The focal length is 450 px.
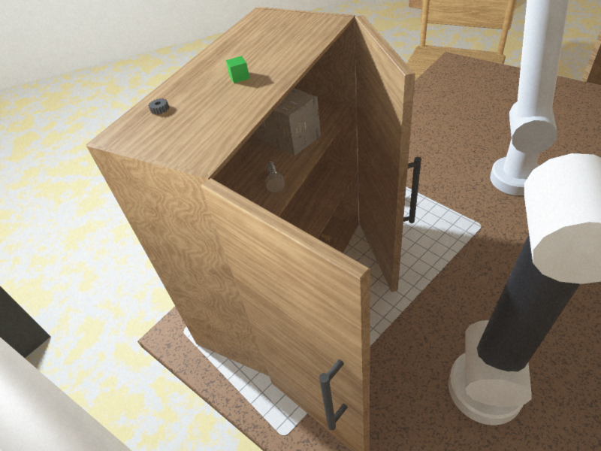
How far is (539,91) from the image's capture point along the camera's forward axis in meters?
0.902

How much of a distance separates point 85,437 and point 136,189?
298mm

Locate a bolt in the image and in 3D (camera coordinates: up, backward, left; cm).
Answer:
(274, 179), at (6.9, -67.0, 3.8)

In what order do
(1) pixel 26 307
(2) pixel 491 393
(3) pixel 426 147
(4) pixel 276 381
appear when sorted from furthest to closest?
(1) pixel 26 307, (3) pixel 426 147, (4) pixel 276 381, (2) pixel 491 393

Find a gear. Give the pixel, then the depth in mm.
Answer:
(158, 106), 572 mm

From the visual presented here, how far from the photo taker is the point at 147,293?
6.581ft

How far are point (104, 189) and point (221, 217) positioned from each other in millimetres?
2312

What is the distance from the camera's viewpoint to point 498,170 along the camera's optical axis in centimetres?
109.1

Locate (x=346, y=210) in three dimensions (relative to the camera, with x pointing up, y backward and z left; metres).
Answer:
(0.034, -1.047, -0.107)

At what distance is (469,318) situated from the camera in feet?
2.845

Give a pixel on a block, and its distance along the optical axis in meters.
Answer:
[237,69], 0.600 meters

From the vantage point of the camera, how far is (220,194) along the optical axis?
1.499ft

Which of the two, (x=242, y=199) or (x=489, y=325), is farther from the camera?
(x=489, y=325)

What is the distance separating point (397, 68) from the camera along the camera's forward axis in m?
0.597

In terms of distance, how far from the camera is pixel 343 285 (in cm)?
39.2

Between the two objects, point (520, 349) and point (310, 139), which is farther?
point (310, 139)

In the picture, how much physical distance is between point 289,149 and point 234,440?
1.180 meters

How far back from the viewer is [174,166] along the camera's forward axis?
497 mm

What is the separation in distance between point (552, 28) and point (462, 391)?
0.659 metres

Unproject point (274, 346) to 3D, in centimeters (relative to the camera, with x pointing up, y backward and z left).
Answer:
(-17.5, -65.5, 3.8)
